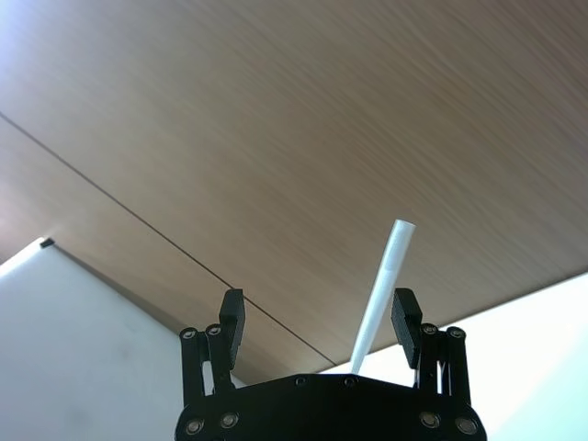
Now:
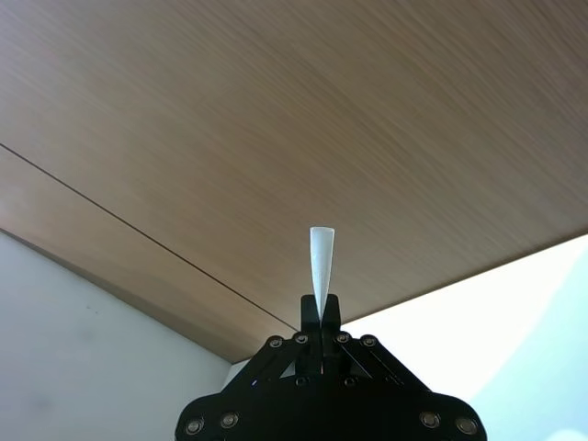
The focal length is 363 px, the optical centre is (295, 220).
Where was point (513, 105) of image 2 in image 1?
[535, 139]
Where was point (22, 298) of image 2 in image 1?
[71, 313]
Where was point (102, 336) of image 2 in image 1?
[138, 355]
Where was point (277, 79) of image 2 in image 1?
[325, 116]
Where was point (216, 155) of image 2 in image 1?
[264, 182]
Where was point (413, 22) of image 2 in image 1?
[445, 69]
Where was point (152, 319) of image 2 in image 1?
hidden
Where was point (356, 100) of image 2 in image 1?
[394, 134]
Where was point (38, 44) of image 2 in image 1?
[123, 87]
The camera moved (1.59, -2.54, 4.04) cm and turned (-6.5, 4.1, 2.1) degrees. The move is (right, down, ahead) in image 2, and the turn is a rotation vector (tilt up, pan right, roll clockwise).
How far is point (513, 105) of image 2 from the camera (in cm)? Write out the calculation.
In image 1: (535, 139)
Lens distortion: small
Corrected for the turn = (535, 139) rotated by (6.5, -4.1, -2.1) degrees = (503, 91)
Parallax in y = 91 - 105 = -14 px
Pixels from centre = 91 - 220 = -129 px
Depth = (focal length * move down - pixels from centre * move ahead) / parallax = (363 * (-2.54) - (-129) * 4.04) / (-14) = (-922.02 - (-521.16)) / (-14) = -400.86 / (-14) = 28.6 cm
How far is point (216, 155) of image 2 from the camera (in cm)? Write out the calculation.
In image 1: (264, 182)
Lens distortion: small
Corrected for the turn = (264, 182) rotated by (6.5, -4.1, -2.1) degrees = (235, 141)
Parallax in x = 235 - 216 = 19 px
Pixels from centre = 235 - 295 = -60 px
Depth = (focal length * move right - pixels from centre * move ahead) / parallax = (363 * 1.59 - (-60) * 4.04) / 19 = (577.17 - (-242.4)) / 19 = 819.57 / 19 = 43.1 cm
